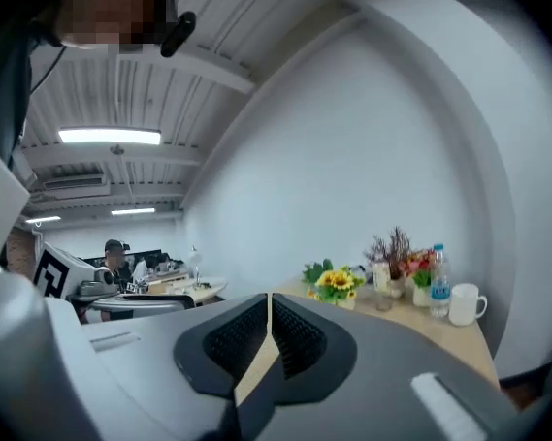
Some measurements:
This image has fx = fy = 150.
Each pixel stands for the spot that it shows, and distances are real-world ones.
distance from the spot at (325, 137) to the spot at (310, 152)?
14.4 centimetres.
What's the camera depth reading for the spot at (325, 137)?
87.7 centimetres.
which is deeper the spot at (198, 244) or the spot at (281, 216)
The spot at (198, 244).
